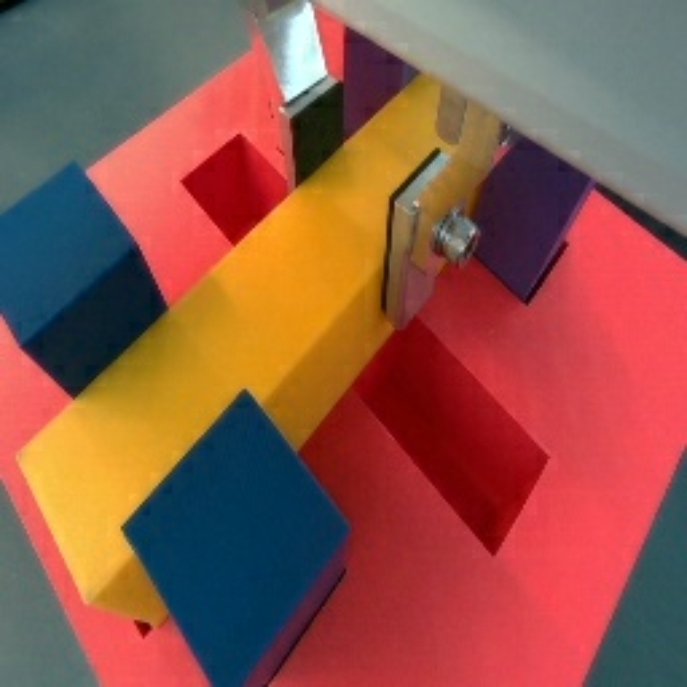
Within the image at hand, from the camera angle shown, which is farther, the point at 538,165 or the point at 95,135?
the point at 95,135

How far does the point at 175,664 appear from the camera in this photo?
0.12 metres

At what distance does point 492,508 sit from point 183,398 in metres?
0.13

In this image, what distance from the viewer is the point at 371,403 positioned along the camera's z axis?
0.19 m

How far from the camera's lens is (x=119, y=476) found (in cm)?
9.7

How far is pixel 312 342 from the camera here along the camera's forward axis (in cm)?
11.3

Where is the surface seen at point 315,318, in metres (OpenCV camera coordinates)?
(-0.006, -0.005, 0.115)

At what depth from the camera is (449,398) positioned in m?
0.17

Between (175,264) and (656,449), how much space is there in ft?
0.60

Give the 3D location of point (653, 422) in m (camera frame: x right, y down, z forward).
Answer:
(0.112, 0.021, 0.146)

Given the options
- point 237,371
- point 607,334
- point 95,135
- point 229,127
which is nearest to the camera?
point 237,371

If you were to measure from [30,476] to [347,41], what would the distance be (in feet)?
0.51

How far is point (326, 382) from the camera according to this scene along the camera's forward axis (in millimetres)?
127

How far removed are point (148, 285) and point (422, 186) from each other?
0.241ft

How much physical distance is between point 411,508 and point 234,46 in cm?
28.1

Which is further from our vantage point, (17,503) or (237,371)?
(17,503)

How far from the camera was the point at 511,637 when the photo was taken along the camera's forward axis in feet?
0.40

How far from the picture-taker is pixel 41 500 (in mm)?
95

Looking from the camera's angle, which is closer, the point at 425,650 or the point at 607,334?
the point at 425,650

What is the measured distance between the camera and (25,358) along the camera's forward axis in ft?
0.49

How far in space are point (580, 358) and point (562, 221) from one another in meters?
0.04

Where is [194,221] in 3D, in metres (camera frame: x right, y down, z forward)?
(-0.059, -0.038, 0.174)

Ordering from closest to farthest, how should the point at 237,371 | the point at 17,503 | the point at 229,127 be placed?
the point at 237,371
the point at 17,503
the point at 229,127
